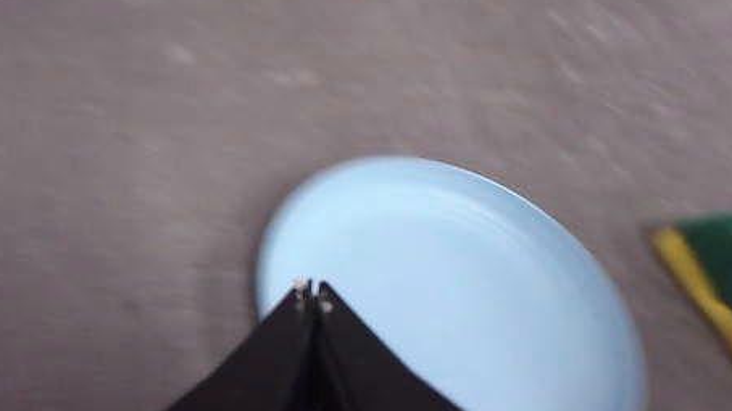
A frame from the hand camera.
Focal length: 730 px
whats the distance to the round light-blue plastic plate at column 461, row 303 from the gripper fingers
Measure in cm. Format: JSON
Answer:
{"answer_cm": 27.6}
